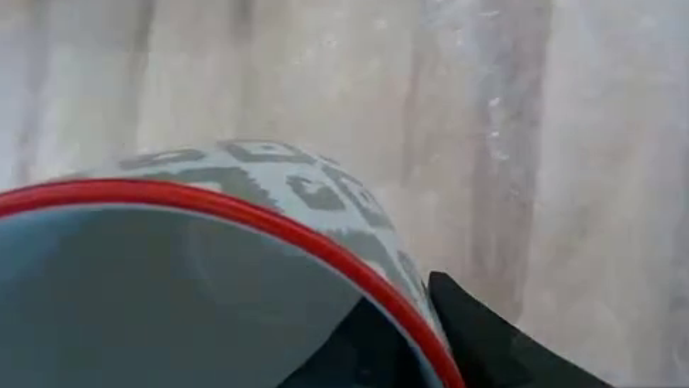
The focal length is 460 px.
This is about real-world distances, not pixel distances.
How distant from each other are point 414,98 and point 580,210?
0.301ft

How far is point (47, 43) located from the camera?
0.22 metres

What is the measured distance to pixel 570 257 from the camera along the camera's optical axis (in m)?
0.20

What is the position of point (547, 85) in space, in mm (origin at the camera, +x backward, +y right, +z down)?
(-209, 94, -50)

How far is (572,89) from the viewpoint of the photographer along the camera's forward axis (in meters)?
0.21

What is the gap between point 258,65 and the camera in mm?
214

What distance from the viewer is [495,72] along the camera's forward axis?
21.0 cm

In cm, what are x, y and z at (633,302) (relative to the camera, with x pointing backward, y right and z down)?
(-20.0, 13.2, 5.0)

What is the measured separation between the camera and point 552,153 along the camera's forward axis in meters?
0.21

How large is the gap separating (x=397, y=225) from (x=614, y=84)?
0.12m

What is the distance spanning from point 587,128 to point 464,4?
0.08m

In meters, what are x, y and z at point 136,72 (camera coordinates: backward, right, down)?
(-0.215, -0.093, -0.054)

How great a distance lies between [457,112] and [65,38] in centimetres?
18.0

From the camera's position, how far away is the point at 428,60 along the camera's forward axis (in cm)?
21.2

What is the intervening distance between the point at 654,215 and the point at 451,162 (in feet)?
0.32

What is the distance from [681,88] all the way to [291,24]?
7.21 inches

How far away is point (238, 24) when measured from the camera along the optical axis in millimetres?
216

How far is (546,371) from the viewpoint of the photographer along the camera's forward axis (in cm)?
6.0
